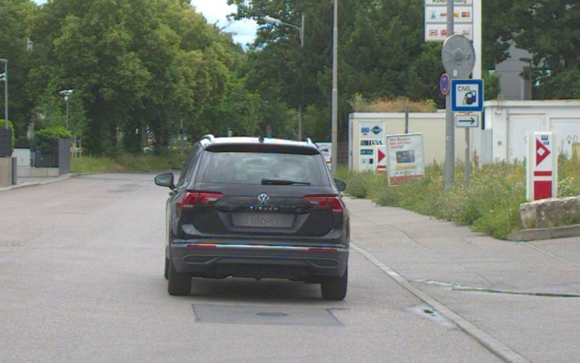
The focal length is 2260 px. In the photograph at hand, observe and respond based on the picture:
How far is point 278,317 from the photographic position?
20.1 m

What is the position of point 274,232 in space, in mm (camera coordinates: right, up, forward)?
(-148, -478, 21499)

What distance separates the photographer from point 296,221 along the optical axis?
2174 cm

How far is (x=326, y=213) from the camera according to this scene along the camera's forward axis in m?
21.5

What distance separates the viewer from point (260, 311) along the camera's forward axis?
67.1ft

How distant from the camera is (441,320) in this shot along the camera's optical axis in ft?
66.4

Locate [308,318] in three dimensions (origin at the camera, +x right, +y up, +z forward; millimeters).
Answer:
(168, -1210, 20201)

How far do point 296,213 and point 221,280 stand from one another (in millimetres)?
952

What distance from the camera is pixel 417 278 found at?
2626cm

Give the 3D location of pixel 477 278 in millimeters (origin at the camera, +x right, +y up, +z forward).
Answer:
(2154, -1103, 26108)

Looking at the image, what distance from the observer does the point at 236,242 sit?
21605mm

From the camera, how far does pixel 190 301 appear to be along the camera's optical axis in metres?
21.6

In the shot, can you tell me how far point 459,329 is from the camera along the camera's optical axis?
19.5m
